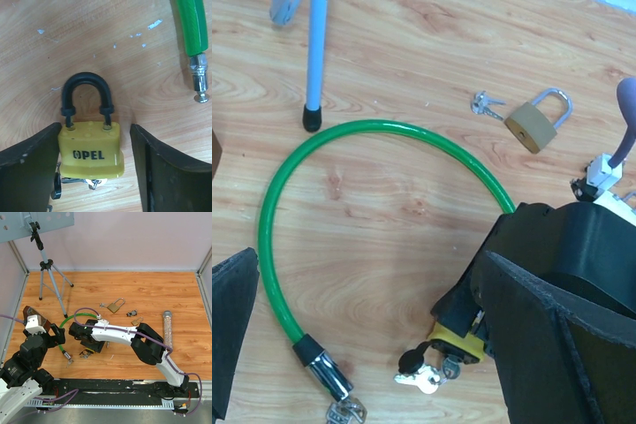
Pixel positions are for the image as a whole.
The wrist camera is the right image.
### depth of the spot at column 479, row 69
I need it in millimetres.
Looking through the camera, the spot at column 479, row 69 is about 514 millimetres away.

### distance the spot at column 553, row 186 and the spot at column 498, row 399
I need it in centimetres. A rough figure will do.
The distance separating the spot at column 553, row 186 and the spot at column 498, row 399 is roughly 26 centimetres.

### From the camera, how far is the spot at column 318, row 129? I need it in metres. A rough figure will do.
Relative to the camera, the spot at column 318, row 129 sits at a depth of 0.38 metres.

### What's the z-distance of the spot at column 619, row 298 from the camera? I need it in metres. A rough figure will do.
The distance from the camera to the spot at column 619, row 298 is 0.15 metres.

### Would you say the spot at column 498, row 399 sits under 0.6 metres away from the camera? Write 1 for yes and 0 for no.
1

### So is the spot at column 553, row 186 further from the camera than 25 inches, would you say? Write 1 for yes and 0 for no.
0

